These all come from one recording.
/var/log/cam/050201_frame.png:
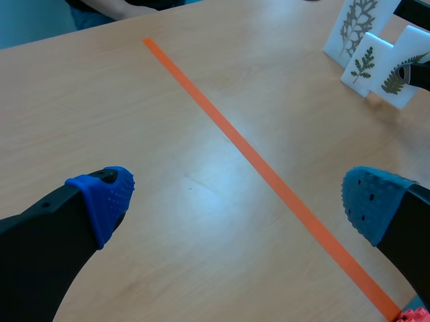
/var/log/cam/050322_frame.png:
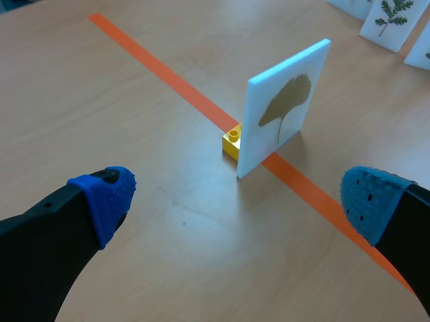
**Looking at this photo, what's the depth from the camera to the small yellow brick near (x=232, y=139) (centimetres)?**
approximately 23.9 cm

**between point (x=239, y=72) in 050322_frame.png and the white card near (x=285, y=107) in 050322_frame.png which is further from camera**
point (x=239, y=72) in 050322_frame.png

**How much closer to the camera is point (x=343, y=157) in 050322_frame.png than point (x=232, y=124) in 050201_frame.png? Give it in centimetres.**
15.5 cm

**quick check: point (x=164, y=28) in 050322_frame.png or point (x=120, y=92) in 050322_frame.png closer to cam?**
point (x=120, y=92) in 050322_frame.png

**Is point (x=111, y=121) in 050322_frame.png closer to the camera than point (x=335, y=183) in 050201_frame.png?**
yes

